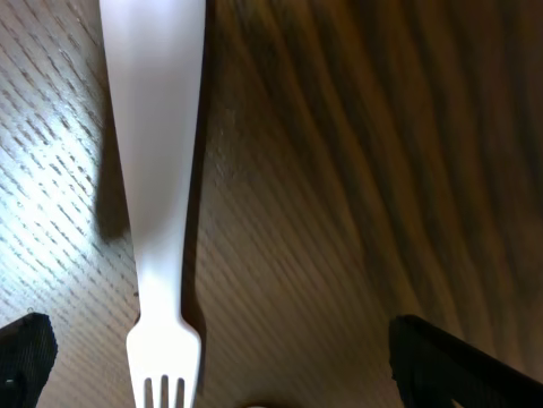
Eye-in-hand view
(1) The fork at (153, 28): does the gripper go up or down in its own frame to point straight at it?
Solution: Go up.
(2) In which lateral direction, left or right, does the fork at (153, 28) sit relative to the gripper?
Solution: Left, as far as I can tell.
